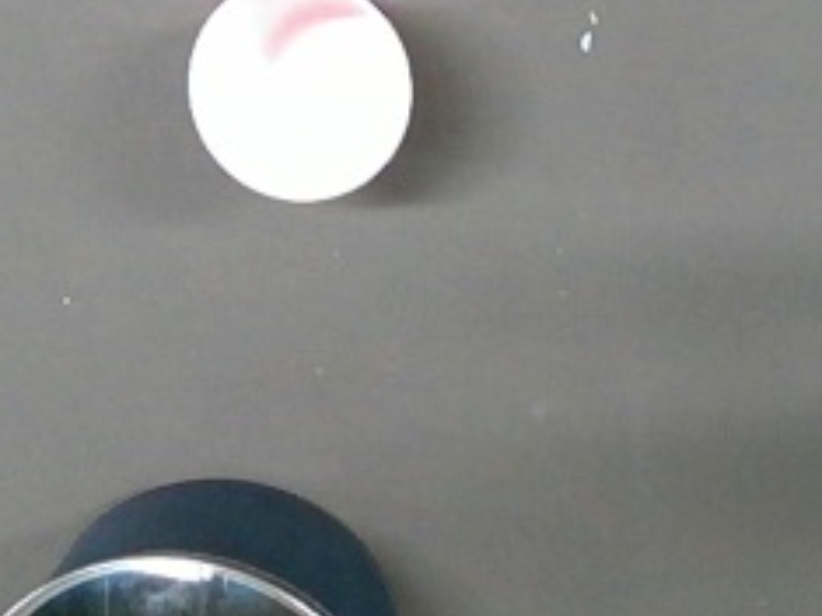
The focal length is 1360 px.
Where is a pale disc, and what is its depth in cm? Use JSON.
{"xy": [299, 89], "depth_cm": 47.6}
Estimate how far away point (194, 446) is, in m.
0.58
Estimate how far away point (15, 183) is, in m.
0.56
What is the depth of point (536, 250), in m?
0.55
